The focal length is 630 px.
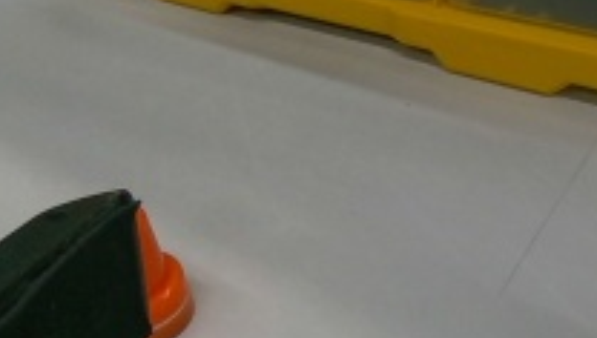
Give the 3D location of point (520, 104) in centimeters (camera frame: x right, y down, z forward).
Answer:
(9.3, -2.7, 25.0)

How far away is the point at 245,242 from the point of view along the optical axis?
20.8 cm

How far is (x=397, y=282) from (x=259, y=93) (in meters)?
0.130

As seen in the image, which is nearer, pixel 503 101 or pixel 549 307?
pixel 549 307

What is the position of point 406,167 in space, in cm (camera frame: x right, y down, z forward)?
(4.0, -0.1, 22.7)

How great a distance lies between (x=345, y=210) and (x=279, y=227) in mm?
23

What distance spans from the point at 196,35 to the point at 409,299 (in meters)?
0.212

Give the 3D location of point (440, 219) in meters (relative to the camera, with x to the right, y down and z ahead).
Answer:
(0.047, 0.017, 0.202)

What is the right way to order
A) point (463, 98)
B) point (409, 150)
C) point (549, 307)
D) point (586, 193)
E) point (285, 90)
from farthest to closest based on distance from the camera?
point (285, 90) > point (463, 98) > point (409, 150) > point (586, 193) > point (549, 307)

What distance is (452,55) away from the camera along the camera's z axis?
270mm

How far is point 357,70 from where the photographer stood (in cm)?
28.9

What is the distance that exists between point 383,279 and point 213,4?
0.221 meters

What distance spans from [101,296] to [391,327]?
107mm

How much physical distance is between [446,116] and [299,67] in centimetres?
8.1

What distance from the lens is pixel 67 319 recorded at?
7.3 centimetres

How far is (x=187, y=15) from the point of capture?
0.363 metres

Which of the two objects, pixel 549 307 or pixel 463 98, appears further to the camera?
pixel 463 98

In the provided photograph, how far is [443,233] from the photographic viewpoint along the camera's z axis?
19.7cm

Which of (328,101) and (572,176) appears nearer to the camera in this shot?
(572,176)

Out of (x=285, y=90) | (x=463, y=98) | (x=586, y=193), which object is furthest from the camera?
(x=285, y=90)

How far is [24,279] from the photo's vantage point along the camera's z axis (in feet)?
0.226

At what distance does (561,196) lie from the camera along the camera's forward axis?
20.2 cm

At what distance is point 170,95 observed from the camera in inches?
11.50
